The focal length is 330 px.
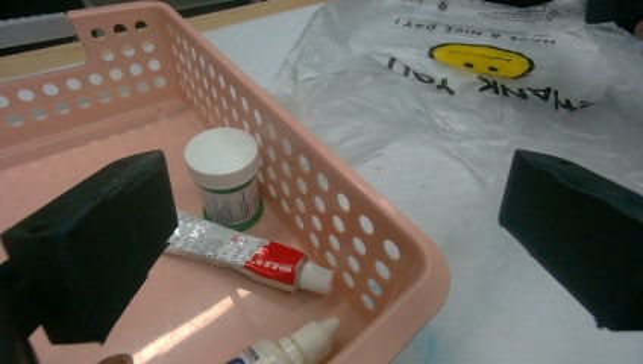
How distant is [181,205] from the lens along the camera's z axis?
22.4 cm

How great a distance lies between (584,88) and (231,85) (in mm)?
391

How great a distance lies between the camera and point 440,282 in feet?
0.362

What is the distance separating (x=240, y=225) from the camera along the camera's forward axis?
209 mm

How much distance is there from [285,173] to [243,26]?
320 mm

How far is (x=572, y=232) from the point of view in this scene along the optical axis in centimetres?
6.5

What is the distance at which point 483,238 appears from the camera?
0.730ft

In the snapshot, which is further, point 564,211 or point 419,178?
point 419,178

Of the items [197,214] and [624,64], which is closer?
[197,214]

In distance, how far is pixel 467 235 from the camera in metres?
0.223

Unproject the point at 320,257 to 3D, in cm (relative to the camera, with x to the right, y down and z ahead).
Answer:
(-0.1, 4.3, 18.9)

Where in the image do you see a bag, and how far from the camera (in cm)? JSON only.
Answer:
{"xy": [457, 84], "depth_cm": 35.4}

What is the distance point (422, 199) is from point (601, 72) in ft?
1.108

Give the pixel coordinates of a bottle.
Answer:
(293, 349)

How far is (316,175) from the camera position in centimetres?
15.9

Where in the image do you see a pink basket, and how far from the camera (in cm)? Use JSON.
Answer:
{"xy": [364, 251], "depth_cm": 15.0}

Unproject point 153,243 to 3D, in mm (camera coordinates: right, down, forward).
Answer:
(-37, 13, 72)

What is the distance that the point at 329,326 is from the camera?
0.157m

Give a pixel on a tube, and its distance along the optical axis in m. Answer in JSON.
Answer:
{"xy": [244, 255], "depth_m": 0.183}

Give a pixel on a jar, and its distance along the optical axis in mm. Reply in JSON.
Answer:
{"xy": [226, 178], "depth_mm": 175}

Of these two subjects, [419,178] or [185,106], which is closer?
[419,178]

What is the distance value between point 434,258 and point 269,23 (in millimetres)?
411
